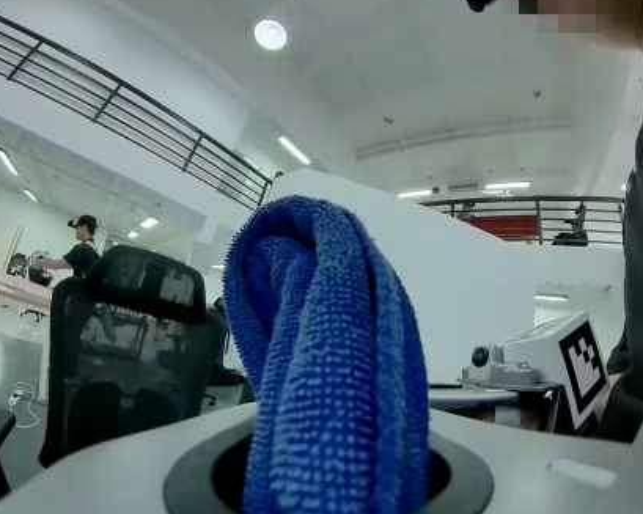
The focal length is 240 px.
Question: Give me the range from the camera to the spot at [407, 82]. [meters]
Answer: Approx. 3.976 meters

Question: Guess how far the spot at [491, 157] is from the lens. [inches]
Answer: Approx. 195.5 inches

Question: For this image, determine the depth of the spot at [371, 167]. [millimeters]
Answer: Approx. 6718 millimeters

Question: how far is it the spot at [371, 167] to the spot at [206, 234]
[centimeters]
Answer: Approx. 510.2 centimeters

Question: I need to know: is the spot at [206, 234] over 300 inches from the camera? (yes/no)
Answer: No

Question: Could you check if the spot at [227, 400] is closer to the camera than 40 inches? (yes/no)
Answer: No

